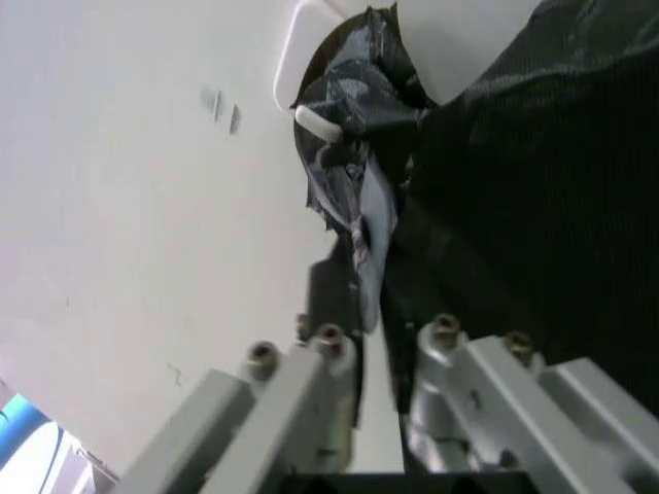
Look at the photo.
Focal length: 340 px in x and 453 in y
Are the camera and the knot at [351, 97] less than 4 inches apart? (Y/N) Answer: N
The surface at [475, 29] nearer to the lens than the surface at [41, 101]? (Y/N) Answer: Y
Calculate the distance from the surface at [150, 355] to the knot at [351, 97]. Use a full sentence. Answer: The surface at [150, 355] and the knot at [351, 97] are 14.6 inches apart.
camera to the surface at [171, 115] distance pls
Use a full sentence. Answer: From the viewpoint of this photo, the surface at [171, 115] is 9.1 inches away.
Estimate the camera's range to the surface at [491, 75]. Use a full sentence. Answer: The image puts the surface at [491, 75] at a depth of 4.9 inches.
